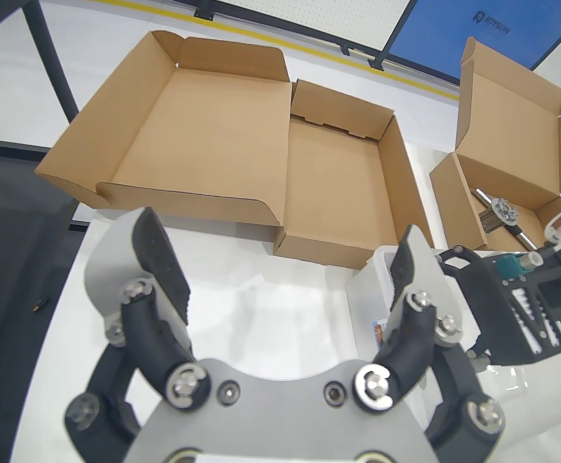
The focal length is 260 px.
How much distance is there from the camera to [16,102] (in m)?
1.042

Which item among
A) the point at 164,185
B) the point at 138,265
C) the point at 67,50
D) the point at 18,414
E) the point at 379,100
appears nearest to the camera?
the point at 138,265

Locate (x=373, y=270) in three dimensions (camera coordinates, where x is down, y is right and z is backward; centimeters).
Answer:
(4.2, 10.0, -27.8)

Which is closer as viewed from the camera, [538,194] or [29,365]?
[29,365]

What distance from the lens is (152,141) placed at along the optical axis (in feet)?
1.105

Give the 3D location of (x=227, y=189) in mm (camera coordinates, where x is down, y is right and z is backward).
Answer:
(-52, -64, -312)

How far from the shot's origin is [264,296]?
1.048 feet

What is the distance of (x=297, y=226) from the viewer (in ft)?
1.241

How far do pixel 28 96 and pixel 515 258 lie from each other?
1.739 metres

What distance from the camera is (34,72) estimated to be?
1139mm

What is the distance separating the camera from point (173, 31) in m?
1.580

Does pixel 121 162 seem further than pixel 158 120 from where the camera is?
No

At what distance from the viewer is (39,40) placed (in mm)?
335

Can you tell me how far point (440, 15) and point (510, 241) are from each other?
7.566ft

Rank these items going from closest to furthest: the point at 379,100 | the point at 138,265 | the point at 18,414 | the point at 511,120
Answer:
the point at 138,265 < the point at 18,414 < the point at 511,120 < the point at 379,100

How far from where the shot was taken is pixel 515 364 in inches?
5.93

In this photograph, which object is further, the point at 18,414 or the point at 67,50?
the point at 67,50

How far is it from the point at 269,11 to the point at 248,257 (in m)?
2.224

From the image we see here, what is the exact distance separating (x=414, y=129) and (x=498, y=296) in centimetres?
198.6

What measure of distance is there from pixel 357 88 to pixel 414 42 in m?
0.781

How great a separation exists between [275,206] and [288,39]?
7.300ft

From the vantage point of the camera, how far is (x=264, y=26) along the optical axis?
1924mm

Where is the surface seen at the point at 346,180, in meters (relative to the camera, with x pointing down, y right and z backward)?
(-0.093, 0.120, -0.457)
